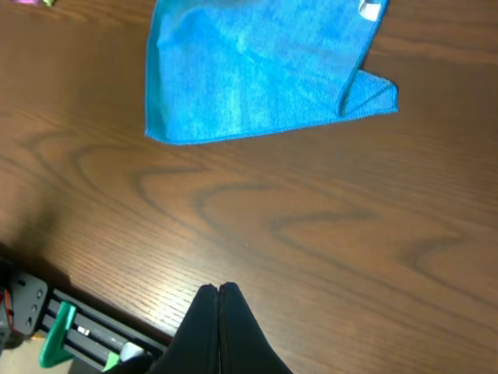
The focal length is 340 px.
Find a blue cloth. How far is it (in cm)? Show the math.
Pixel: (254, 60)
Opposite edges: (146, 72), (365, 72)
Size in pixels = 365 - 146 = 219 px
Real size ≈ 28.0 cm
Depth = focal length · real size / size in pixels = 340 · 28.0 / 219 = 43.5 cm
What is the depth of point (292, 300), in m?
0.36
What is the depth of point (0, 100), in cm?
56.8
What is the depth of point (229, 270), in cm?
38.5
